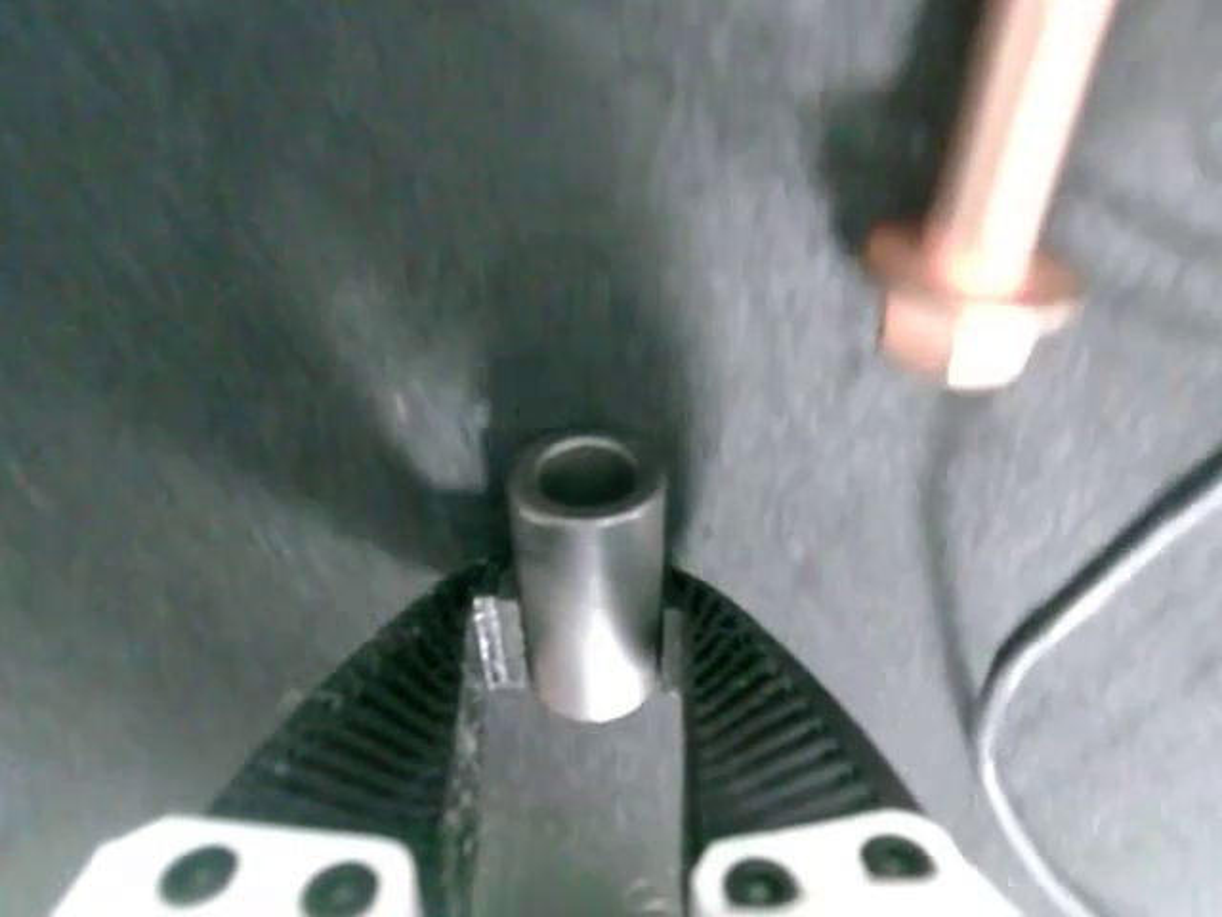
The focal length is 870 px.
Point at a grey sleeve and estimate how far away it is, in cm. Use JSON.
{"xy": [590, 554], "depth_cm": 10.4}
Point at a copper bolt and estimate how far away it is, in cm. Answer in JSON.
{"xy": [995, 174], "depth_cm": 8.8}
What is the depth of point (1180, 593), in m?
0.13
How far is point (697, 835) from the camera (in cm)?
8.1
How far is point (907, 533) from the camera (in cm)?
12.6
